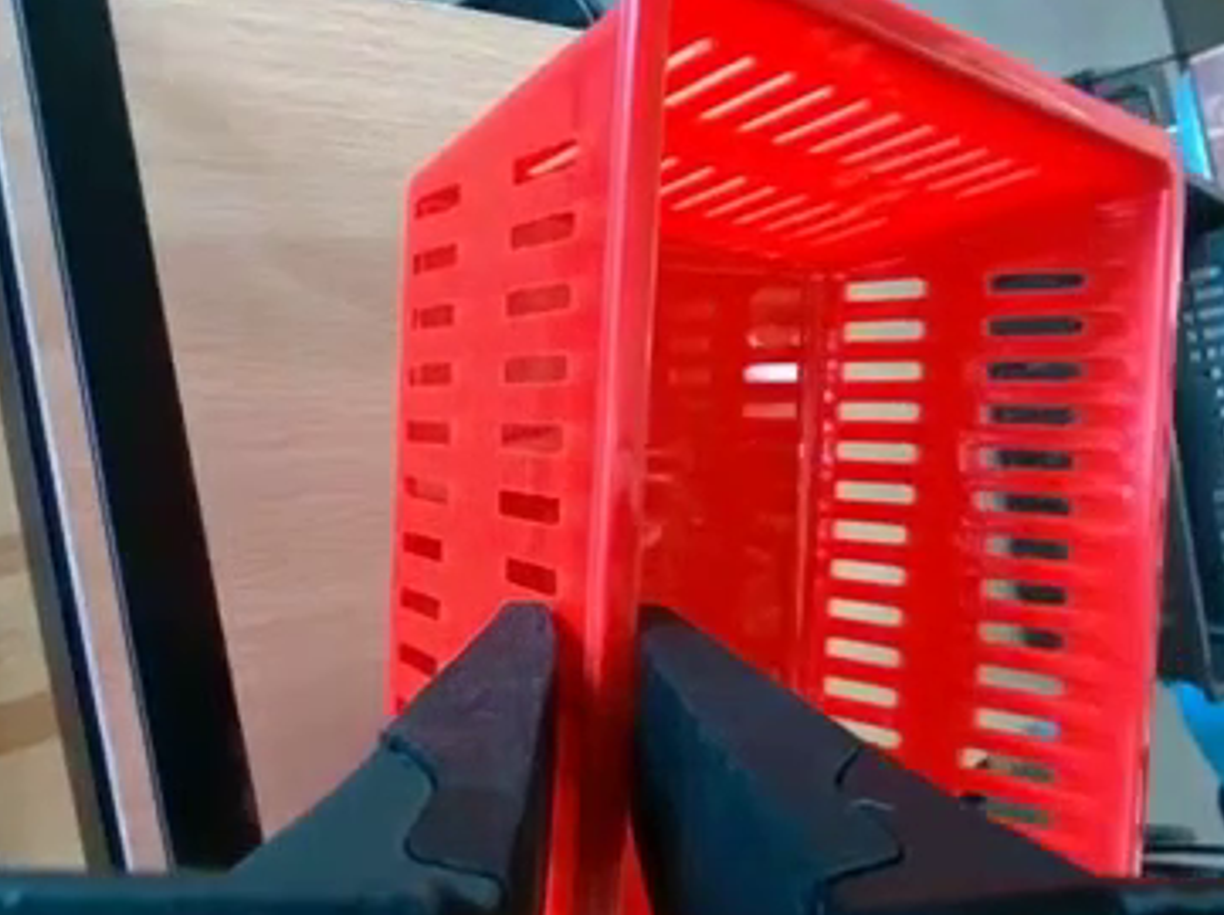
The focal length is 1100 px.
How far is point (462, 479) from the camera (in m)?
0.133
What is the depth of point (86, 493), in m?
0.150
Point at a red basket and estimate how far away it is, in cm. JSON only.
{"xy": [788, 286], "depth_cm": 19.1}
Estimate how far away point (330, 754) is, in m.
0.173
